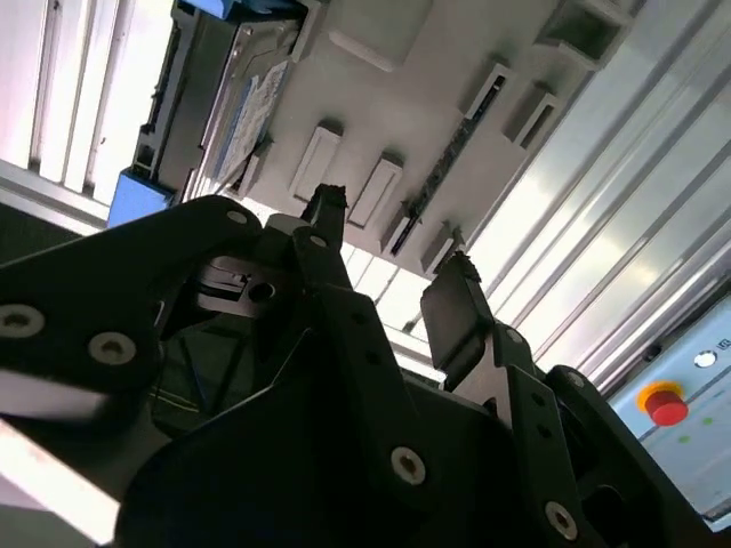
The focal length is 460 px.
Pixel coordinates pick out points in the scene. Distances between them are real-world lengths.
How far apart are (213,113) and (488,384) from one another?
130 millimetres

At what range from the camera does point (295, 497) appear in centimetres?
6.2

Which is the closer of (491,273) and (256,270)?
(256,270)

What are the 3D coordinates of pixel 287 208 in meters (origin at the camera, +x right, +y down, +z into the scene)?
(-0.056, -0.047, 0.336)

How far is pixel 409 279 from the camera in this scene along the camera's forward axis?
37.5 cm

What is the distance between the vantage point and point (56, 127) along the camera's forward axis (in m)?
0.319

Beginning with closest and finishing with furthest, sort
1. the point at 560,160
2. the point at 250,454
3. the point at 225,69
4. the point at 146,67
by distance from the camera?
the point at 250,454 < the point at 225,69 < the point at 146,67 < the point at 560,160

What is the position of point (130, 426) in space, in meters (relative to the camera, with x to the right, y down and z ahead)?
(-0.033, 0.022, 0.063)

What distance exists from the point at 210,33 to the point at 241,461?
138mm

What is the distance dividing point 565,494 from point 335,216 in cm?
9.2

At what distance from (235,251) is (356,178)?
23.3 cm

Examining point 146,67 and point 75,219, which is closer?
point 146,67

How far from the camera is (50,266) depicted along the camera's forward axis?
0.069 meters

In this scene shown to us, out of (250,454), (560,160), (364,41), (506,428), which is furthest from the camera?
(560,160)

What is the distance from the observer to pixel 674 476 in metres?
0.442

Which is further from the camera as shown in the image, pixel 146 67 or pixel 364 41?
pixel 146 67

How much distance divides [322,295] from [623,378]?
1.378 feet

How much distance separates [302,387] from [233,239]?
3.7 centimetres

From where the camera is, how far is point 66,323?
2.43 inches

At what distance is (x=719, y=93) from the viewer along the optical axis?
0.968ft

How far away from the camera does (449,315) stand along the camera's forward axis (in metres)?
0.138

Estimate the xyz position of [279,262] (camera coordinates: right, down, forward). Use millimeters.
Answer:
(-19, -2, 105)

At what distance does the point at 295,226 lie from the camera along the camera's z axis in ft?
0.401
